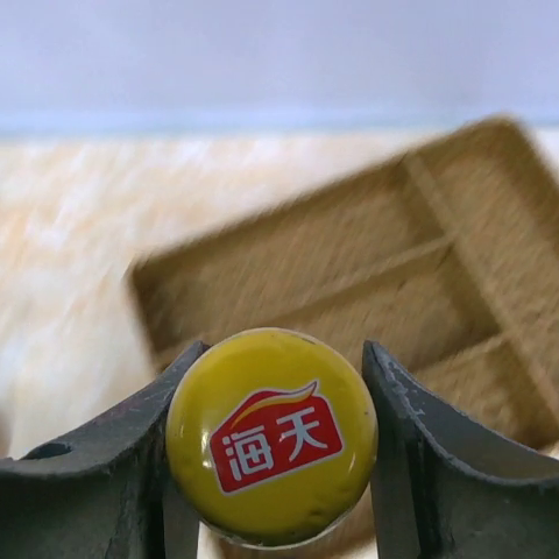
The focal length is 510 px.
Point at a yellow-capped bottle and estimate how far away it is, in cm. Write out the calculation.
Location: (271, 434)
Endpoints: (201, 357), (343, 515)
Apparent size = √((343 - 201)² + (515 - 357)²) = 212 px
Actual size ≈ 3.7 cm
Depth = focal length · actual size / apparent size = 510 · 3.7 / 212 = 8.9 cm
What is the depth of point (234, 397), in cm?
8.9
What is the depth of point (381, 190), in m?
0.467
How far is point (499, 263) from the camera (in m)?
0.444
